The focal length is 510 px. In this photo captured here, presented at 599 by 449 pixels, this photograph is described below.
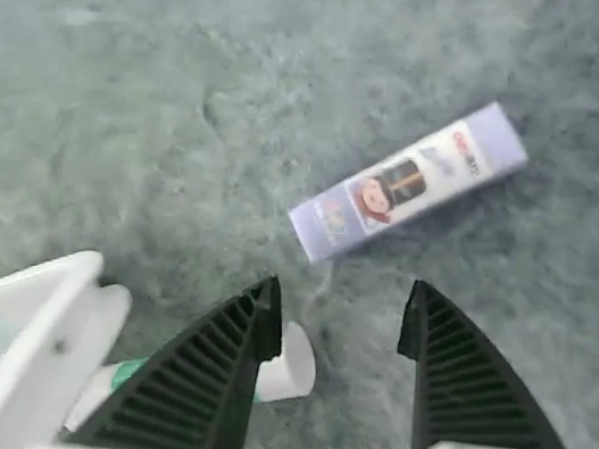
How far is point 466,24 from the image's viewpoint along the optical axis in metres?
0.143

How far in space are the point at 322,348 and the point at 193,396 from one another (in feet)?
0.219

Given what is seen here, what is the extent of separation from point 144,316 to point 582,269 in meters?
0.143

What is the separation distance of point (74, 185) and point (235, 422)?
147 mm

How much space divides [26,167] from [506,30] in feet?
0.641

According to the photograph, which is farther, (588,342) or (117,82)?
(117,82)

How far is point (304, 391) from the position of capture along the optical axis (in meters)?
0.153

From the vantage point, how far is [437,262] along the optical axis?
0.465 ft

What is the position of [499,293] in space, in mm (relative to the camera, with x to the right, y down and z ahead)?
(53, 18, 135)

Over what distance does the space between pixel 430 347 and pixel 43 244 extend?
174 mm

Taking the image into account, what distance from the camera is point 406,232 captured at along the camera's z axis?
0.478 feet

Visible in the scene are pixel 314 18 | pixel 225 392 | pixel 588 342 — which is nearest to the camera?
pixel 225 392

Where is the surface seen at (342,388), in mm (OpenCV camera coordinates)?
(13, 48, 152)

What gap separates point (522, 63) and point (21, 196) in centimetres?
20.2

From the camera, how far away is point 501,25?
0.138 metres

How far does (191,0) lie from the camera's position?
0.629ft

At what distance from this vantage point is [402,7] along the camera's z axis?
0.152 m

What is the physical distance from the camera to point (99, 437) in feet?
0.269

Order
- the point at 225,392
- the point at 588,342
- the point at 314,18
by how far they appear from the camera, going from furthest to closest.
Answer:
the point at 314,18
the point at 588,342
the point at 225,392

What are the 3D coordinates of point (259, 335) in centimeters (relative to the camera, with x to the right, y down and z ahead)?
(-0.9, 2.6, 12.0)

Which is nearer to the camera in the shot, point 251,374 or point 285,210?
point 251,374

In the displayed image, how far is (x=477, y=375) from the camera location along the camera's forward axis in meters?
0.095

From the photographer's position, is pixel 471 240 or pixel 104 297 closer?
pixel 471 240
